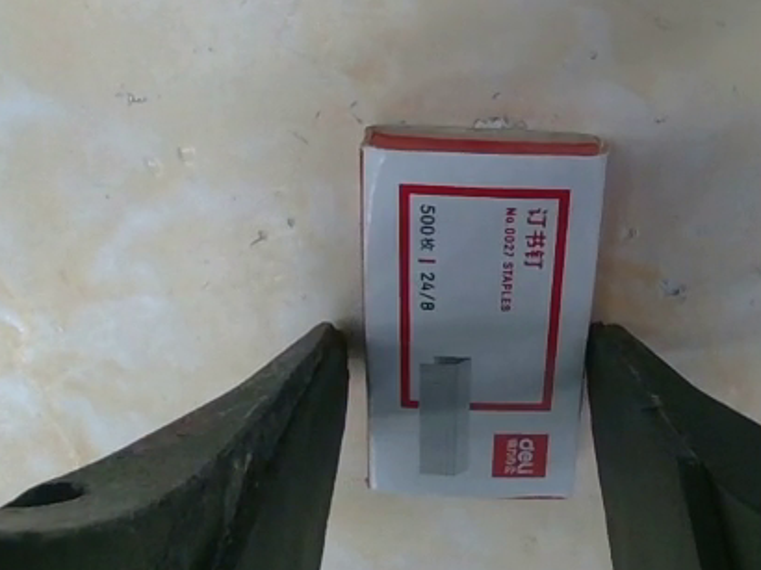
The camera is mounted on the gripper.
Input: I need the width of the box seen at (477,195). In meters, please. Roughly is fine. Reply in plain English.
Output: A grasp on the box seen at (477,195) requires a jaw opening of about 0.04 m.
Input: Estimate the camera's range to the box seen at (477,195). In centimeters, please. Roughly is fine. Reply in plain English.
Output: The range from the camera to the box seen at (477,195) is 13 cm.
